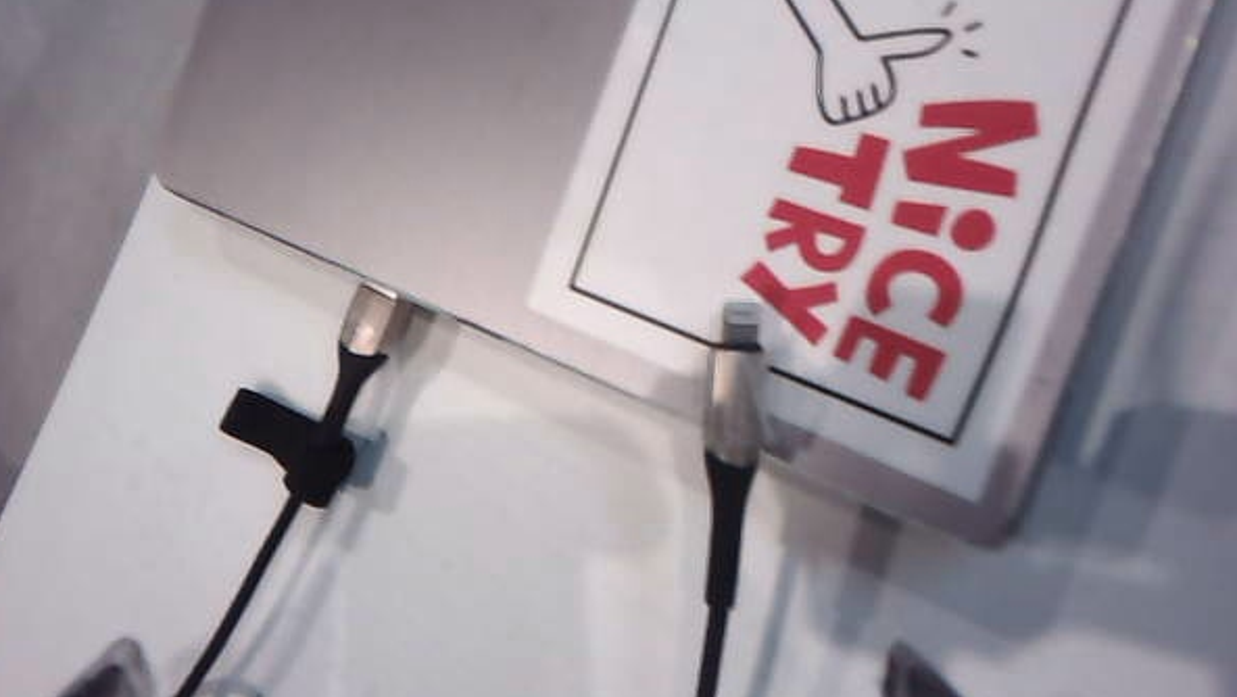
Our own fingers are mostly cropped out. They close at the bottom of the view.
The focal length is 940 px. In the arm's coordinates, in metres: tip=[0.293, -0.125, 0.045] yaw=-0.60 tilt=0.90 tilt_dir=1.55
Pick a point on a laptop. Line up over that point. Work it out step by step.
Laptop: at (595, 76)
Spot straight below the gripper: (835, 618)
Error right in the picture: about -0.036 m
Error up in the picture: about 0.102 m
Picture right, in the arm's axes = (cos(yaw), sin(yaw)) = (cos(-0.60), sin(-0.60)) = (0.825, -0.565)
Picture up, in the arm's axes = (-sin(yaw), cos(yaw)) = (0.565, 0.825)
Move = error right * picture right + error up * picture up = -0.036 * (0.825, -0.565) + 0.102 * (0.565, 0.825) = (0.028, 0.104) m
Goal = tip + move = (0.293, -0.125) + (0.028, 0.104) = (0.321, -0.021) m
Length of the move = sqrt(0.028^2 + 0.104^2) = 0.108 m
Lined up before the move (within 0.02 m)? 0.108 >= 0.02, so no
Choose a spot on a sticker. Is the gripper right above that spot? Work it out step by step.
Sticker: at (858, 130)
Spot straight below the gripper: (835, 618)
Error right in the picture: about 0.015 m
Error up in the picture: about 0.081 m
Picture right, in the arm's axes = (cos(yaw), sin(yaw)) = (cos(-0.60), sin(-0.60)) = (0.825, -0.565)
Picture up, in the arm's axes = (-sin(yaw), cos(yaw)) = (0.565, 0.825)
Move = error right * picture right + error up * picture up = 0.015 * (0.825, -0.565) + 0.081 * (0.565, 0.825) = (0.058, 0.058) m
Goal = tip + move = (0.293, -0.125) + (0.058, 0.058) = (0.351, -0.067) m
Length of the move = sqrt(0.058^2 + 0.058^2) = 0.082 m
Lined up (within 0.02 m)? 0.082 >= 0.02, so no
